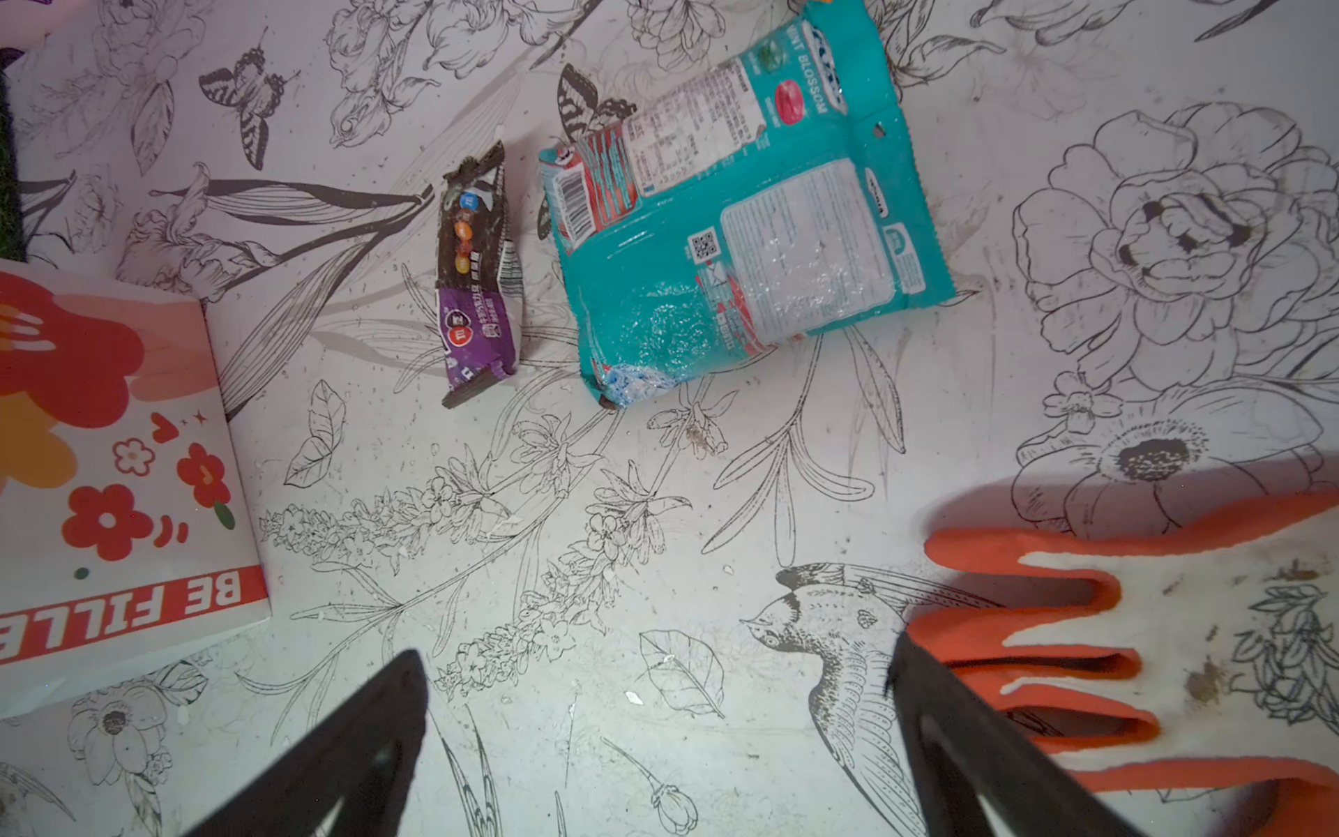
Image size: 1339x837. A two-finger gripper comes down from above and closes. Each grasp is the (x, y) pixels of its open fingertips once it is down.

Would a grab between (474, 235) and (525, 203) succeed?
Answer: No

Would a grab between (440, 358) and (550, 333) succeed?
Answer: Yes

